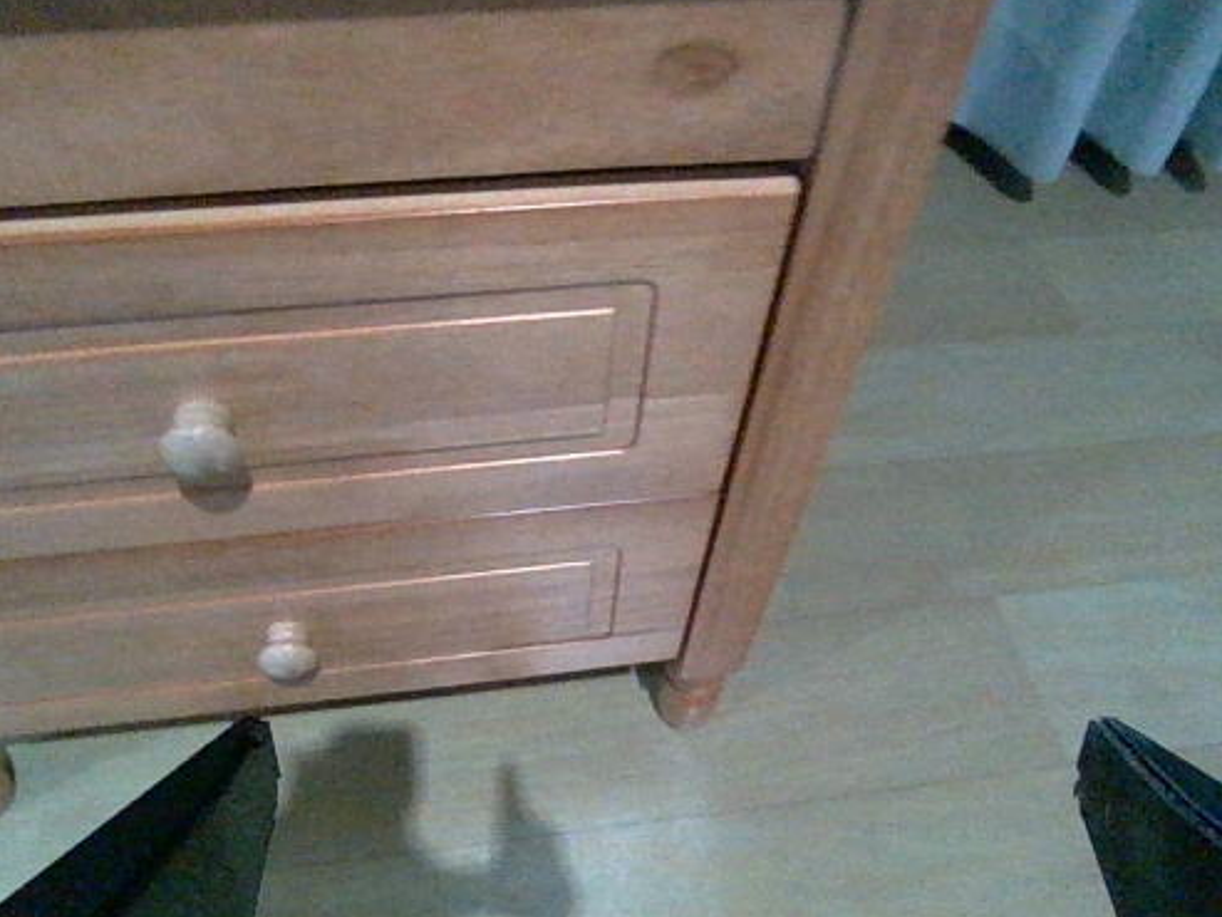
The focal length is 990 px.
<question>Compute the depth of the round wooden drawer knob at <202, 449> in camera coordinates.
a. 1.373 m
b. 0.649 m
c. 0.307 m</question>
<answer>c</answer>
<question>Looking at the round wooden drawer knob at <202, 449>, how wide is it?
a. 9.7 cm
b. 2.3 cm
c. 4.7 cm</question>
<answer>b</answer>
